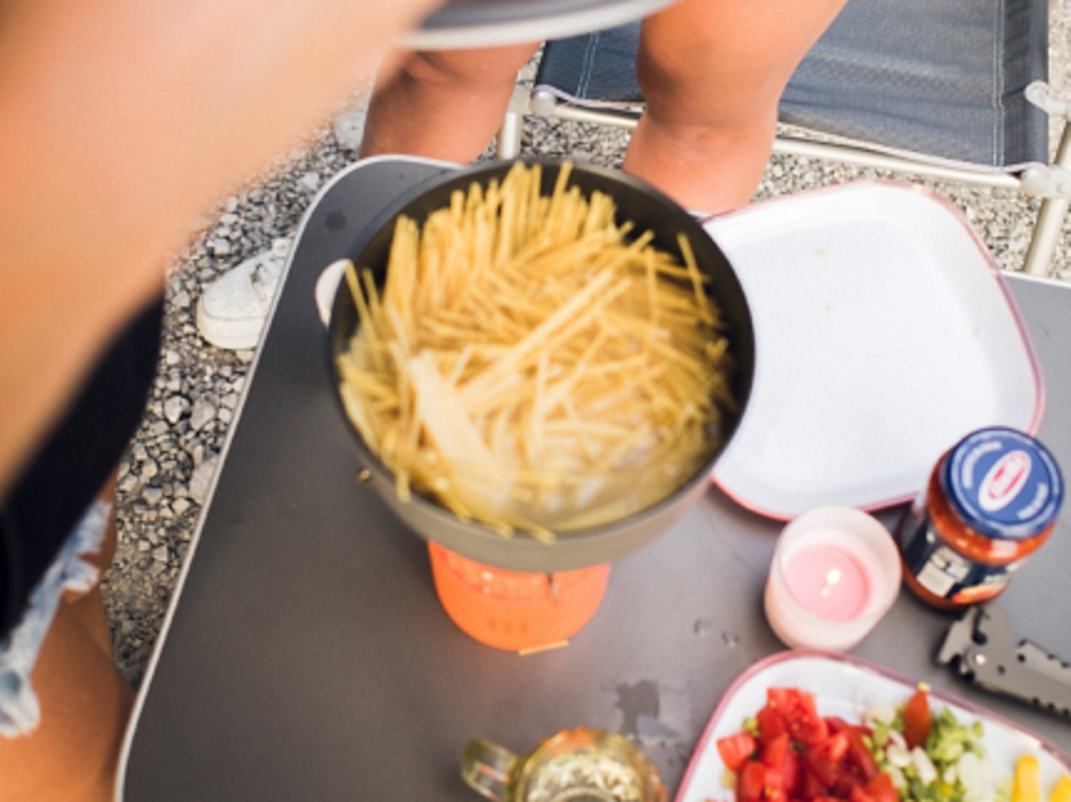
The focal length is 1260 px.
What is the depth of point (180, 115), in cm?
38.6
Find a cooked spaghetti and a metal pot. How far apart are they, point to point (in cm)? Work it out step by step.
Cooked spaghetti: pixel (534, 359), depth: about 58.7 cm
Metal pot: pixel (591, 539), depth: about 51.4 cm
Difference in the image plane: about 7.4 cm
Depth difference = 58.7 - 51.4 = 7.3 cm
Distance = sqrt(difference in the image plane^2 + depth difference^2) = sqrt(7.4^2 + 7.3^2) = 10.4 cm
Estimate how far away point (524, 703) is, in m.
0.71
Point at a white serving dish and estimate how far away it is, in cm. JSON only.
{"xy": [868, 347], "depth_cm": 84.5}
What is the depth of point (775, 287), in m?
0.87
